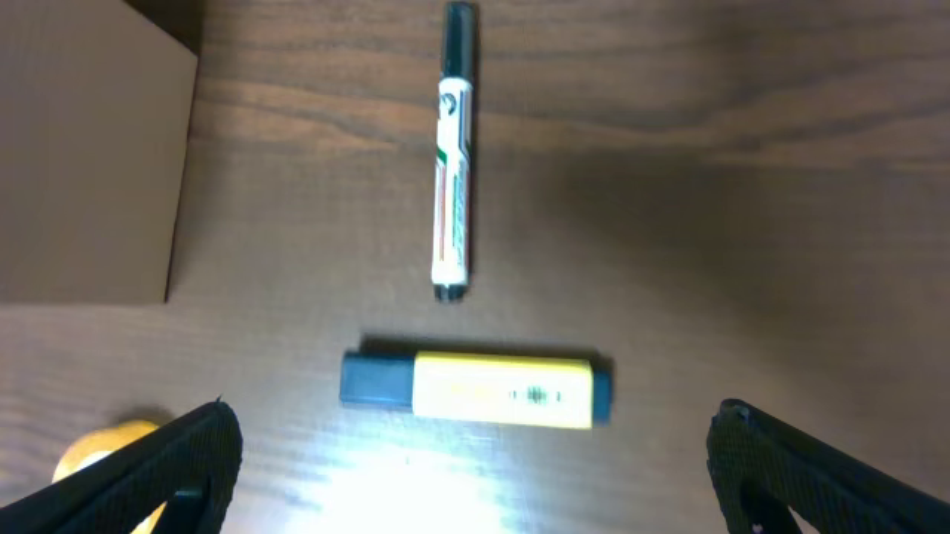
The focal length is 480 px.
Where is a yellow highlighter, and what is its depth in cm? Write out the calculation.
Pixel: (520, 390)
Edge pixels: (342, 378), (610, 396)
Size in the image = sqrt((610 - 342)**2 + (396 - 378)**2) = 269 px
Actual size ~ 11.5 cm
Distance = focal length * actual size / size in the image = 480 * 11.5 / 269 = 20.5 cm
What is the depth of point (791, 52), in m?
0.21
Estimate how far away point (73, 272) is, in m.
0.20
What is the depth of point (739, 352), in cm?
20.3
